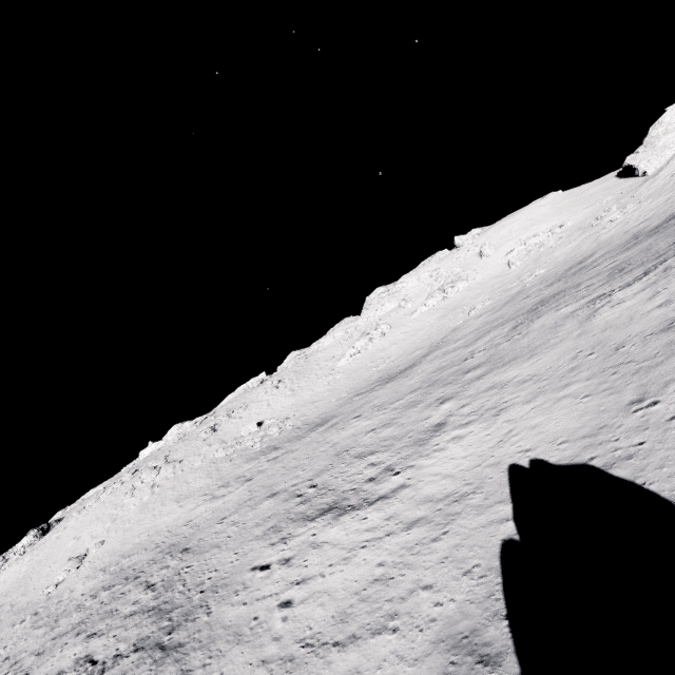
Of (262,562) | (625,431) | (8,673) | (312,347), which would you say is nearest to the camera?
(625,431)

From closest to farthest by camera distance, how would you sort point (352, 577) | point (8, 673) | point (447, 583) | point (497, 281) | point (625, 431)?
point (447, 583) < point (625, 431) < point (352, 577) < point (8, 673) < point (497, 281)

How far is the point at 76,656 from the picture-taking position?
16703mm

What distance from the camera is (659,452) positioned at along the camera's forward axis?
9.61 meters

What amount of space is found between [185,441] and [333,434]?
110 feet

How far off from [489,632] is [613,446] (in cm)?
700

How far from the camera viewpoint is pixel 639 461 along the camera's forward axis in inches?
386

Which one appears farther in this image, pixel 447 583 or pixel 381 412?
pixel 381 412

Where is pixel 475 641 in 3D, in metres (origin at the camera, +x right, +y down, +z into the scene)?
(3.26, 7.21, 8.00)

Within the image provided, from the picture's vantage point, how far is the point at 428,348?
4375cm

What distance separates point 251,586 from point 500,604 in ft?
36.8

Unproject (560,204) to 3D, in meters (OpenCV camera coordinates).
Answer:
(41.64, -24.90, 63.00)

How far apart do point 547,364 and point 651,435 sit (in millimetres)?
8651

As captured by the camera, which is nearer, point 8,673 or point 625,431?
point 625,431

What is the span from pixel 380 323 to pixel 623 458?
5474 centimetres

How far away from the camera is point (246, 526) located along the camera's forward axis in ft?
69.2

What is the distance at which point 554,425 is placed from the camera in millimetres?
13852

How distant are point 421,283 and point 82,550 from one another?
67289 mm

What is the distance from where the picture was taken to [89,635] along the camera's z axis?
1827 cm

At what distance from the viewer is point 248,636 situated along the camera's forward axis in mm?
12312

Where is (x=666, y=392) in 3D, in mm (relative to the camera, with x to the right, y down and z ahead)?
(11042, 1861, 11344)

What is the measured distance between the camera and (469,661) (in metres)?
7.64

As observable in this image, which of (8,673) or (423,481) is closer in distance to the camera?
(423,481)
